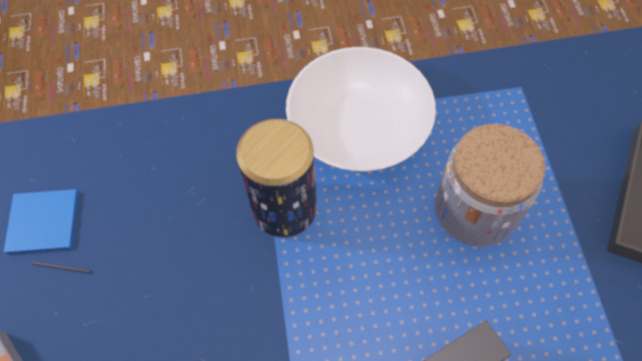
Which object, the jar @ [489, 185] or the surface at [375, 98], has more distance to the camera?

the surface at [375, 98]

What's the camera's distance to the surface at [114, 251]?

60.7 centimetres

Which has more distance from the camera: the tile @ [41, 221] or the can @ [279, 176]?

the tile

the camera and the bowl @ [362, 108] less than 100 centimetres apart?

yes

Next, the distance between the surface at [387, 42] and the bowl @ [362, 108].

105.2 centimetres

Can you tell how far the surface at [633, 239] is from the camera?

59.9 centimetres

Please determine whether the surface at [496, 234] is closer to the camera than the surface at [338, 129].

yes

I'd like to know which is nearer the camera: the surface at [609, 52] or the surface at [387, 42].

the surface at [609, 52]

